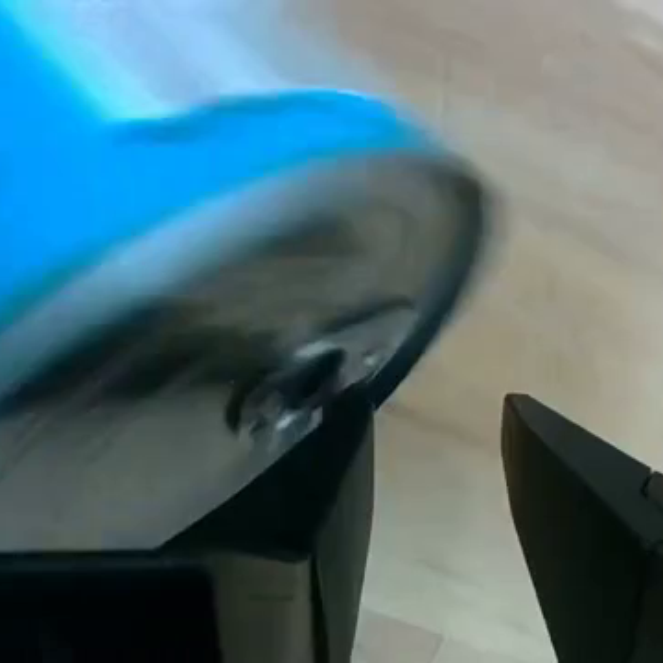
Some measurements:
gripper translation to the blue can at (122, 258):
left by 2.3 inches, up by 1.1 inches, forward by 0.4 inches
